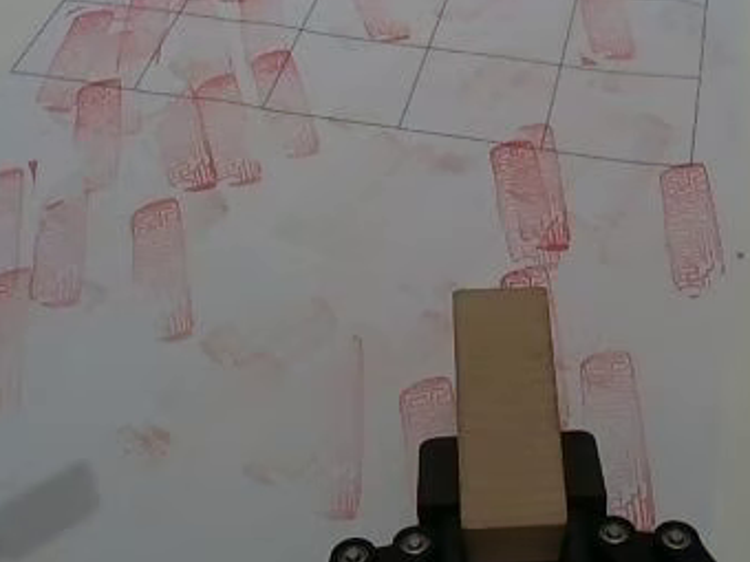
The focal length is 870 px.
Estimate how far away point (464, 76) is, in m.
0.22
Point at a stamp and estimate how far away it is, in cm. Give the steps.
Pixel: (508, 413)
Endpoints: (457, 430), (560, 426)
Size in the image = sqrt((560 - 457)^2 + (430 - 426)^2) = 103 px
True size ≈ 1.9 cm
Distance = focal length * true size / size in the image = 870 * 1.9 / 103 = 16.0 cm
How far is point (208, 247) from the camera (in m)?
0.20
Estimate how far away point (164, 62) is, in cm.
22.6
